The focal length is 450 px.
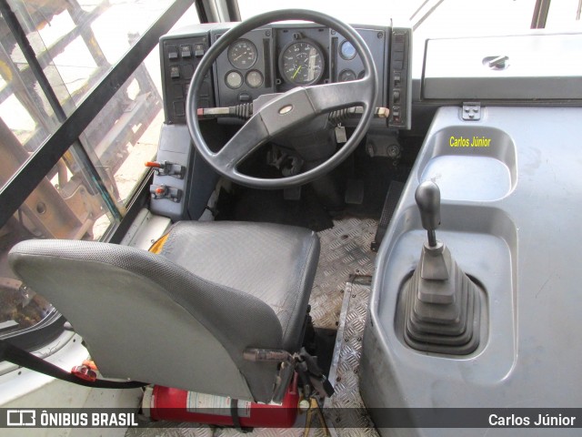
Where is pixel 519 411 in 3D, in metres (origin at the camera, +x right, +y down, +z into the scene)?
(0.47, 0.40, 0.93)

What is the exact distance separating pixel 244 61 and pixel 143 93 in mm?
560

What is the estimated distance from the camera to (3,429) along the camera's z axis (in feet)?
3.58

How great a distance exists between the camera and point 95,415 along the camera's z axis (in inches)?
53.0

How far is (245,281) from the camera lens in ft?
4.13

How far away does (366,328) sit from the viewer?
1.14 metres

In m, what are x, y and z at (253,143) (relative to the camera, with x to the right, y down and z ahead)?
(-0.11, -0.22, 1.32)

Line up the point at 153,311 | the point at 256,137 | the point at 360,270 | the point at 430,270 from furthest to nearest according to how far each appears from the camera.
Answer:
the point at 360,270, the point at 256,137, the point at 430,270, the point at 153,311

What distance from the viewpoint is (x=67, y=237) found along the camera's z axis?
1478 millimetres

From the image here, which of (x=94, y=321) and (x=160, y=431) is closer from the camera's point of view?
(x=94, y=321)

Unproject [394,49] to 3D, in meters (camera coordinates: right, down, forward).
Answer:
(0.34, -0.56, 1.49)

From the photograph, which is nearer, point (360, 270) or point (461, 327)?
point (461, 327)

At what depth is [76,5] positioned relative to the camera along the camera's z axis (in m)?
1.50

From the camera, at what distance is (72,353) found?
1.31 m

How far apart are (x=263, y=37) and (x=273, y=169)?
794mm

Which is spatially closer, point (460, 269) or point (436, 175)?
point (460, 269)

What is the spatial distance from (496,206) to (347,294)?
70 centimetres

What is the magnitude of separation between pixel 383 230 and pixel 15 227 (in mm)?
1294

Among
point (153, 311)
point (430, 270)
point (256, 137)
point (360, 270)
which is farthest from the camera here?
point (360, 270)

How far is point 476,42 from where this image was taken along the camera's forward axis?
1.65 meters

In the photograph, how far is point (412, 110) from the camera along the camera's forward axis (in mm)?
1662

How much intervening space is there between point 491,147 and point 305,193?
37.9 inches

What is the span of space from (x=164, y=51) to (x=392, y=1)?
1.09 meters
